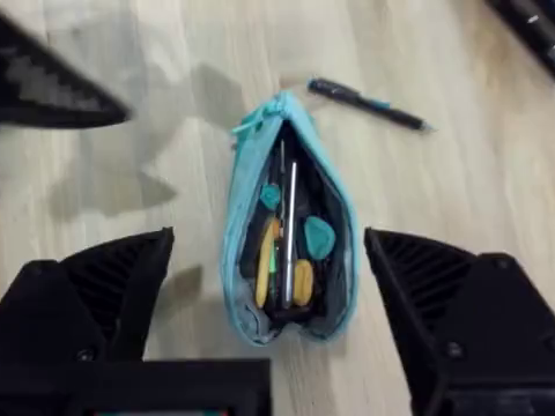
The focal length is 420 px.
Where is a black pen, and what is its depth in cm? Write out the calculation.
Pixel: (327, 88)
Edges: (310, 82), (431, 127)
Size in pixels = √((431 − 310)² + (127 − 82)²) = 129 px
Real size ≈ 14.4 cm
Distance = focal length × real size / size in pixels = 420 × 14.4 / 129 = 46.9 cm
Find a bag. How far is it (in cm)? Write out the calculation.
Pixel: (276, 126)
Edges: (289, 93), (289, 322)
Size in pixels = 322 − 93 = 229 px
Real size ≈ 20.4 cm
Distance = focal length × real size / size in pixels = 420 × 20.4 / 229 = 37.4 cm
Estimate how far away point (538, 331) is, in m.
0.11
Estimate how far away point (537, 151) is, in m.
0.48
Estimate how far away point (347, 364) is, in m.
0.42
